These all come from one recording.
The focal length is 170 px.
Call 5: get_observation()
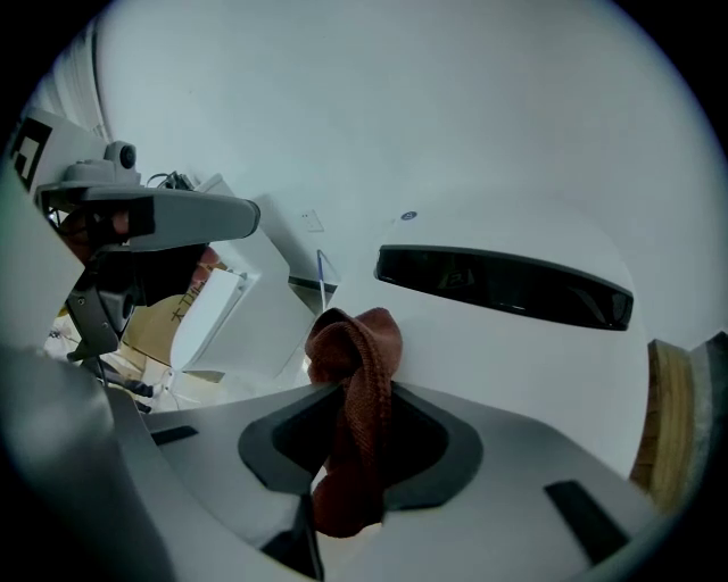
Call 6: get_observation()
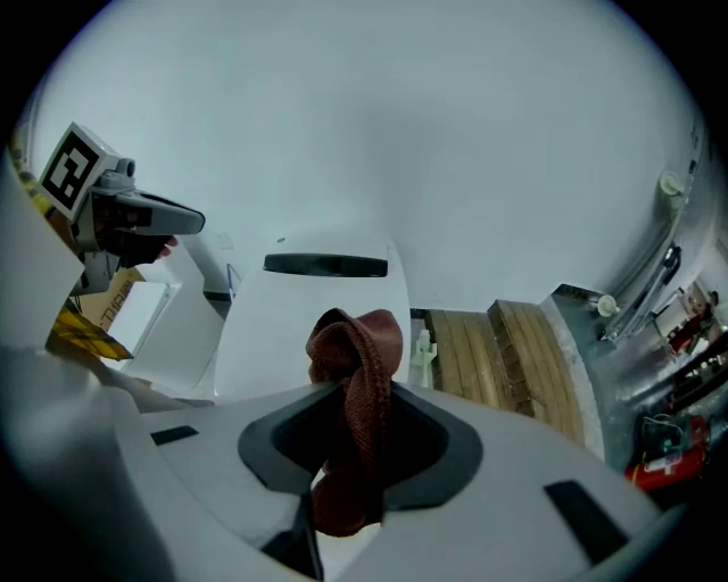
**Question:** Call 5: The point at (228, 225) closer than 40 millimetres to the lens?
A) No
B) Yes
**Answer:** A) No

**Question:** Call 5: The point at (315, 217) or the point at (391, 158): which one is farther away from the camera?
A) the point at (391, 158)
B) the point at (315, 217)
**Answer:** B) the point at (315, 217)

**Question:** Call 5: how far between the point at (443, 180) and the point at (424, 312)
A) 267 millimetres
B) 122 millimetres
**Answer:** A) 267 millimetres

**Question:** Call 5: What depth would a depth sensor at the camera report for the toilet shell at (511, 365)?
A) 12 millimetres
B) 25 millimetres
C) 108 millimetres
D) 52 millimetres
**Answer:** C) 108 millimetres

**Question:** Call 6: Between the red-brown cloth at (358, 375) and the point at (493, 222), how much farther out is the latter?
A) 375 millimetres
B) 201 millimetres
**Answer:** A) 375 millimetres

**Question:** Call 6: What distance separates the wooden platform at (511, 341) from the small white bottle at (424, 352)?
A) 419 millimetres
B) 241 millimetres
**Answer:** A) 419 millimetres

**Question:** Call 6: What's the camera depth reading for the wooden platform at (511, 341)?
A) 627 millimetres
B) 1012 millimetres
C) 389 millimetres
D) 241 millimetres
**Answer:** A) 627 millimetres

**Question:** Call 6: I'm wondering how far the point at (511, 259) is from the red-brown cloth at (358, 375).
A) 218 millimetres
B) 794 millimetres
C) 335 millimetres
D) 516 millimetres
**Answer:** B) 794 millimetres

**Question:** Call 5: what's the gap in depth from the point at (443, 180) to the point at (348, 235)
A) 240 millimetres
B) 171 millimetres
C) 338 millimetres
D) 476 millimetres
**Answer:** A) 240 millimetres

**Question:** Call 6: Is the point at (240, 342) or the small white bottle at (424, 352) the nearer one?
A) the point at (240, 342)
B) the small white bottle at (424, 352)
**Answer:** A) the point at (240, 342)

